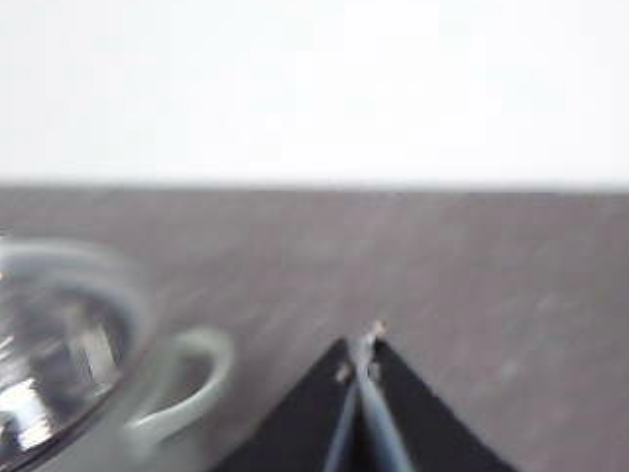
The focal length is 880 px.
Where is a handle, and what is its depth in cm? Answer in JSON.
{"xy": [207, 345], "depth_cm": 45.2}
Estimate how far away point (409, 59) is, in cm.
80.4
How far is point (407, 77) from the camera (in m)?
0.812
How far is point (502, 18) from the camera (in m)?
0.763
